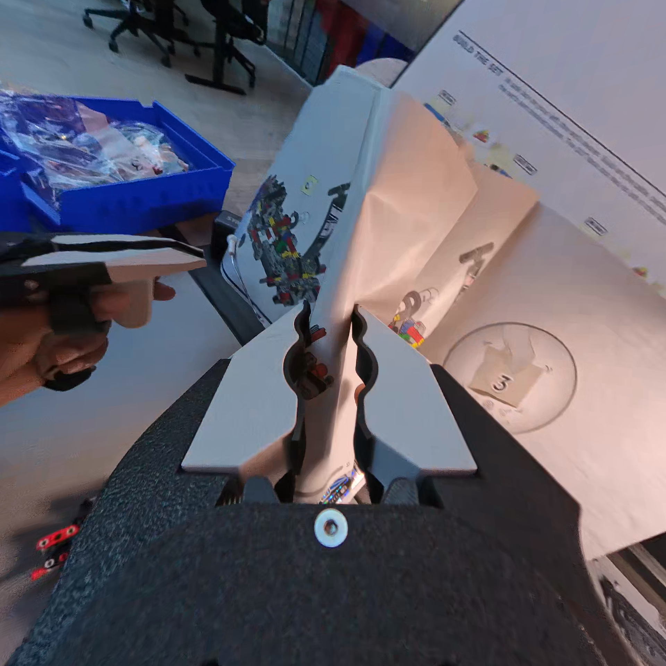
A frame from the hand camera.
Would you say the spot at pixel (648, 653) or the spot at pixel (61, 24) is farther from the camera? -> spot at pixel (61, 24)
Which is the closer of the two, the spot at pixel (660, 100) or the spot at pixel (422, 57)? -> spot at pixel (660, 100)
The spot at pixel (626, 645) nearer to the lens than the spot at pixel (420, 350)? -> No
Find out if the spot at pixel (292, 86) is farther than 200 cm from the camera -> Yes
